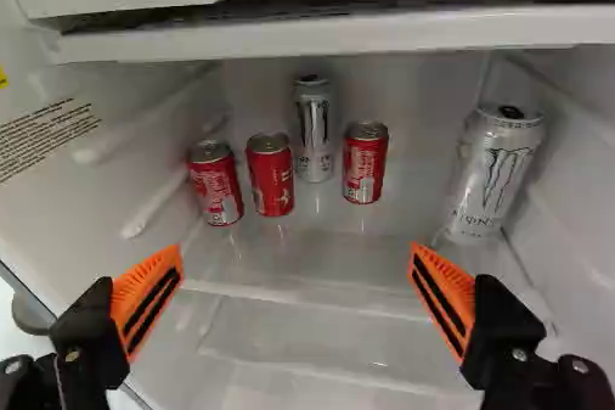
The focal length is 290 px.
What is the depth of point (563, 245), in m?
0.250
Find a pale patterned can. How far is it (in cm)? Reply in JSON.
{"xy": [212, 158], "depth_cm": 33.9}
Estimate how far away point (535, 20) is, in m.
0.135
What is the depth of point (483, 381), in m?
0.112
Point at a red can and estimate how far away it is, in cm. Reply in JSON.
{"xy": [269, 152], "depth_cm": 34.2}
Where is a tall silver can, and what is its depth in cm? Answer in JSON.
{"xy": [501, 139], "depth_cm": 25.6}
